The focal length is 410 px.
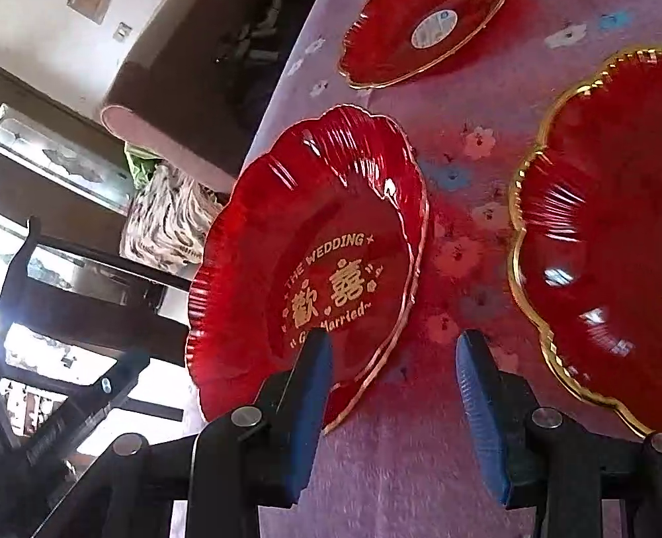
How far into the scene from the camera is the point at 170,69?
1.115 metres

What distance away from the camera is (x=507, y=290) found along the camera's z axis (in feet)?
0.557

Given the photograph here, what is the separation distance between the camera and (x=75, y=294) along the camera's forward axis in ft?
2.666

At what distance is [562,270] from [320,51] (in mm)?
355

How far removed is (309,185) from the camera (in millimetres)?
276

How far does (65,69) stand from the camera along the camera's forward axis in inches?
86.50

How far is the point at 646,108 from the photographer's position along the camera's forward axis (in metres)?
0.124

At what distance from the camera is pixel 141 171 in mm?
2421

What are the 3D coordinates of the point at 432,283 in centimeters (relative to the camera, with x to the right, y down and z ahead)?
(5.1, 0.8, 20.2)

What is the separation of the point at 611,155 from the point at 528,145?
4.9 centimetres

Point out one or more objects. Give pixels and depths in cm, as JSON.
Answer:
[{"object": "wedding plate", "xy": [317, 253], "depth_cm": 27.7}, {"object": "stickered plate", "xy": [430, 14], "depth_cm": 27.9}]

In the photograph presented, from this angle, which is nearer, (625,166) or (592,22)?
(625,166)

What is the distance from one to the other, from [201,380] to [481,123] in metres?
0.237

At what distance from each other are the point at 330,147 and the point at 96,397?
21.1 centimetres

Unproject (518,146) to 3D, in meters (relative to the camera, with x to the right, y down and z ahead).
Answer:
(0.095, -0.062, 0.184)

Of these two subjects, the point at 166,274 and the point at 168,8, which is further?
the point at 168,8

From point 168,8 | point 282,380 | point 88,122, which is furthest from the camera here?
point 88,122

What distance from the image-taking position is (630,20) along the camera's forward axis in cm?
14.6
